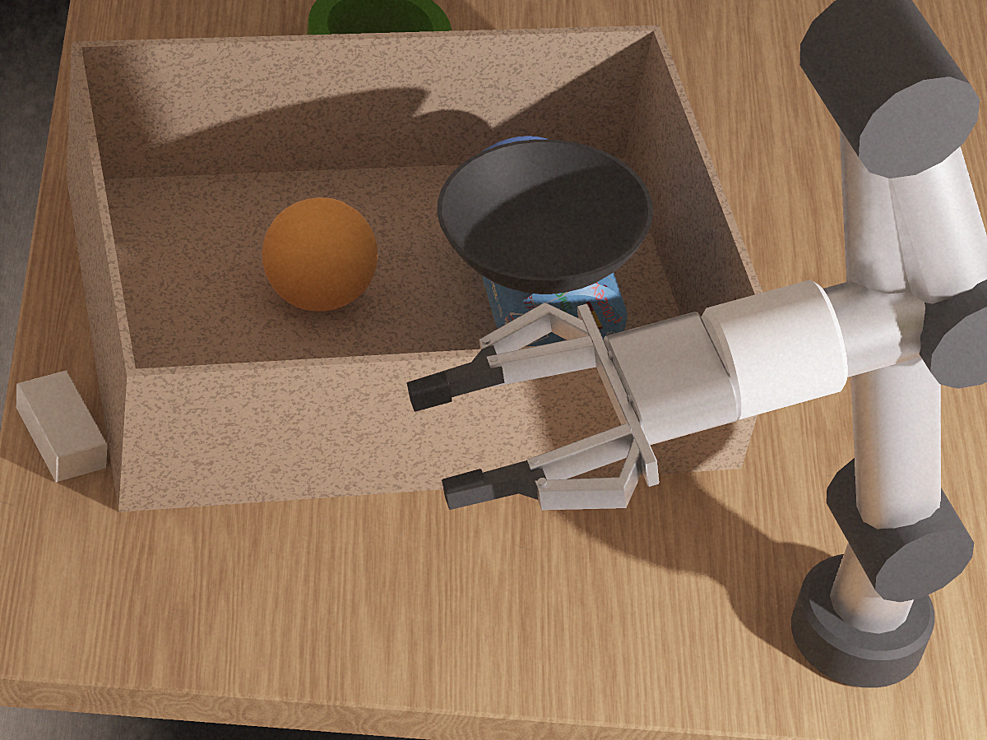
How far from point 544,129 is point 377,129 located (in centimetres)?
12.0

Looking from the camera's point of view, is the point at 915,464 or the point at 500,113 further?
the point at 500,113

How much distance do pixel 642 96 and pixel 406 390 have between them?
0.366 meters

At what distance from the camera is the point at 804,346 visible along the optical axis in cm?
138.1

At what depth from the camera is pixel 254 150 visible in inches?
73.58

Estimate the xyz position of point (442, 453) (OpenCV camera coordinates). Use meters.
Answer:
(-0.032, 0.051, 1.685)

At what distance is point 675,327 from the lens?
1.409 metres

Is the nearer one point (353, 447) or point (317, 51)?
point (353, 447)

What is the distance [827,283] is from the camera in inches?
74.48

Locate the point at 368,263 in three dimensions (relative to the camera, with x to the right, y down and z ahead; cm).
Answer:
(-8.1, -6.9, 176.5)

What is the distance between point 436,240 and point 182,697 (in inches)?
16.56

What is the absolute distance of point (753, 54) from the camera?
6.746ft

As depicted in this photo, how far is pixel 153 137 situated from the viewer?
1.841 meters

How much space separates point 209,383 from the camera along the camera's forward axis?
1.595m

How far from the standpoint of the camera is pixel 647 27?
186.7 centimetres

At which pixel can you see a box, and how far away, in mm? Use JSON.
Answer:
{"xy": [61, 426], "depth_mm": 1671}

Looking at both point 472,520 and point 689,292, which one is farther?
point 689,292

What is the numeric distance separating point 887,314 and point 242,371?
40.2cm
